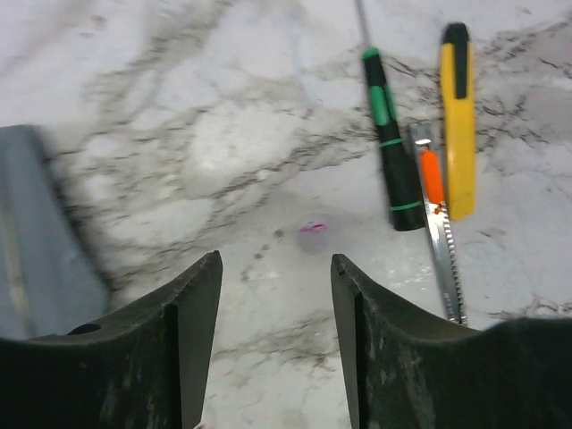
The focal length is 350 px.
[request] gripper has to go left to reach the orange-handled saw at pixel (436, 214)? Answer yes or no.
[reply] no
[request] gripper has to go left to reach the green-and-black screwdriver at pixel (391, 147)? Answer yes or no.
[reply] no
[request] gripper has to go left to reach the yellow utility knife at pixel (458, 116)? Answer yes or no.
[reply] no
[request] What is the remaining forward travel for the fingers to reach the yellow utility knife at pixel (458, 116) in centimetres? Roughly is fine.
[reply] 8
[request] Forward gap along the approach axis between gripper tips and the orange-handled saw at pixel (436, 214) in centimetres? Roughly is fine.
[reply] 4
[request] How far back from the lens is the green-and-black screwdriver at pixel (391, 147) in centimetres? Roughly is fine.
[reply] 19
